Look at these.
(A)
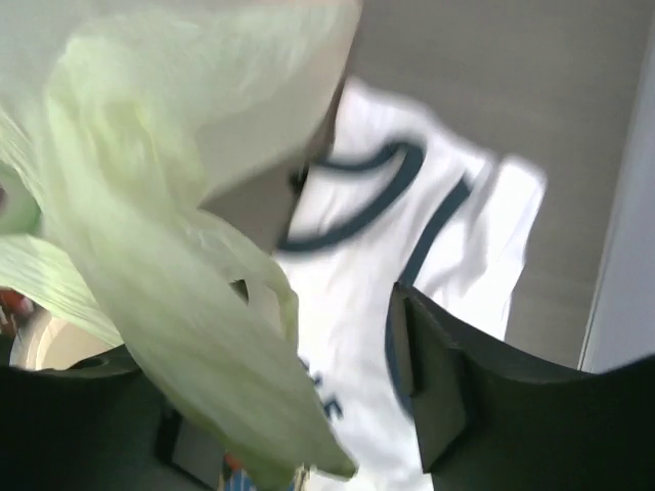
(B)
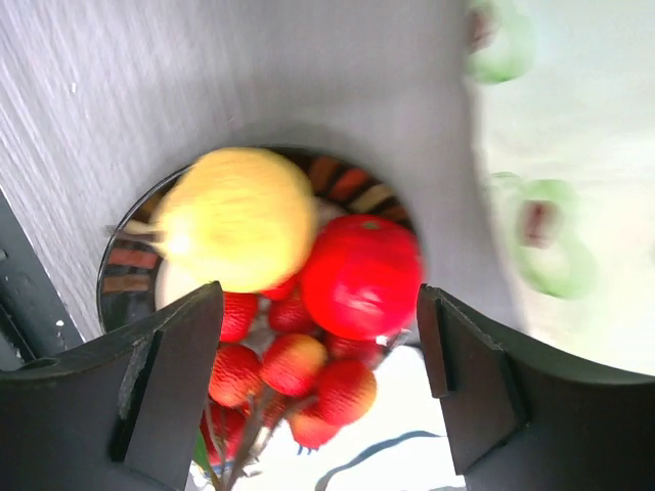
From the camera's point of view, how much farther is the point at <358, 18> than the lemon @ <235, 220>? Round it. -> 2 inches
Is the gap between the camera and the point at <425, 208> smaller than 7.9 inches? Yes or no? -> no
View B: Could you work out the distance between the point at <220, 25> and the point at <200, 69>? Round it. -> 1 inch
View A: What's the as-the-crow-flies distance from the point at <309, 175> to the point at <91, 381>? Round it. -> 11 inches
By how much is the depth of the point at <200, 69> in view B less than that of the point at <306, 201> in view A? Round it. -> 4 inches
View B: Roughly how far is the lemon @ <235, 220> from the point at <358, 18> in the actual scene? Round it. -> 6 inches
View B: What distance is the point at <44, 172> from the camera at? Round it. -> 9 inches
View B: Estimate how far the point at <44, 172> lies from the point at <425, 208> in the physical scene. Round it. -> 10 inches
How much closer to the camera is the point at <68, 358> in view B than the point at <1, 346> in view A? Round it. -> 8 inches
